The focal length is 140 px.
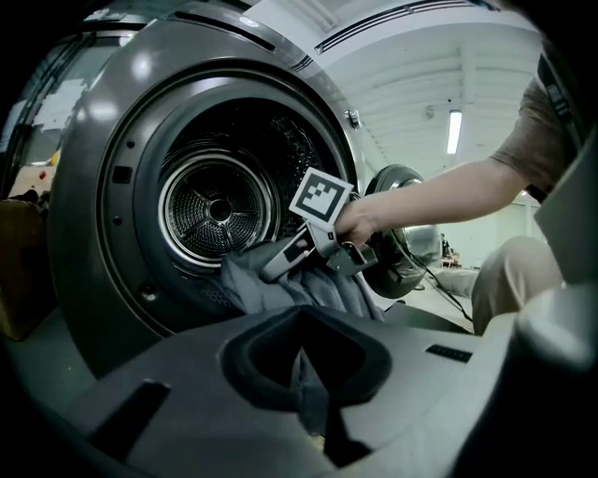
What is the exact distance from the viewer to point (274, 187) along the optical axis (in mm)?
651

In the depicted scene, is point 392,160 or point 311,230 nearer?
point 311,230

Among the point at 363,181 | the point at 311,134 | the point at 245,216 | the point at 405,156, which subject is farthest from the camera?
the point at 405,156

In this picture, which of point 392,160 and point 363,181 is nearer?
point 363,181

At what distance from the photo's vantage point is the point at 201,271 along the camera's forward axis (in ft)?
1.59

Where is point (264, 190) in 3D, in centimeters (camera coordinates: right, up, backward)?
(-17.2, 23.2, -66.3)

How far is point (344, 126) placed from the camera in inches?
10.93

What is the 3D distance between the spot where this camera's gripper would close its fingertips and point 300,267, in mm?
126

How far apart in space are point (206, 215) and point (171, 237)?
0.16 meters

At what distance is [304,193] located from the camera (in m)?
0.19

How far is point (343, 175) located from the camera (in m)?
0.33

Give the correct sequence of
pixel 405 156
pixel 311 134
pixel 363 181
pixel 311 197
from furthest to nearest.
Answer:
1. pixel 405 156
2. pixel 363 181
3. pixel 311 134
4. pixel 311 197

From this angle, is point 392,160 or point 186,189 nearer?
point 186,189

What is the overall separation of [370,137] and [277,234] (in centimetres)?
323.0

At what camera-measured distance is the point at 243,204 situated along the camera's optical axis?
62.1cm

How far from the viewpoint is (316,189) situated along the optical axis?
0.18m

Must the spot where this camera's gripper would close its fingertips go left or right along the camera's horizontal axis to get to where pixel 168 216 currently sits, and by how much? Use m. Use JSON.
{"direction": "left", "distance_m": 0.500}

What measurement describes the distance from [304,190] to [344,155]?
0.22 metres

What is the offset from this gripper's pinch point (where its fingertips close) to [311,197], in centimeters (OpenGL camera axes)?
(0.8, 10.8, -7.5)

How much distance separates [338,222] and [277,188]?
0.52 meters

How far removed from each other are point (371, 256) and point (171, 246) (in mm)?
608

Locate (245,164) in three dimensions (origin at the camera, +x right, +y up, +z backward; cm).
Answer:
(-24.8, 33.4, -57.7)

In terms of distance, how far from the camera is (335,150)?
29.6 cm

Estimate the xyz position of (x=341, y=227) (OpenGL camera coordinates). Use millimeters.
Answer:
(61, 16, -203)

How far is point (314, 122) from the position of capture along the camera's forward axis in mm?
236

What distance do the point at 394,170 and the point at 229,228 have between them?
2.183 ft
